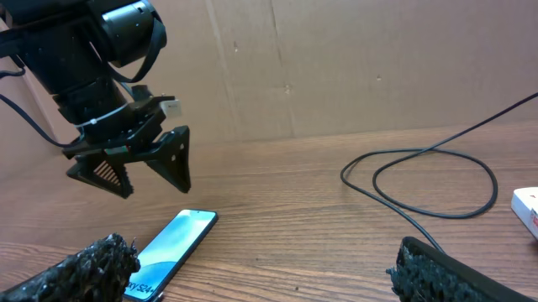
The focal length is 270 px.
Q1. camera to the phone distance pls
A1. 36.9 centimetres

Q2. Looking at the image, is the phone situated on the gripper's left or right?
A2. Left

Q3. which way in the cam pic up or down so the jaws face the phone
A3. Down

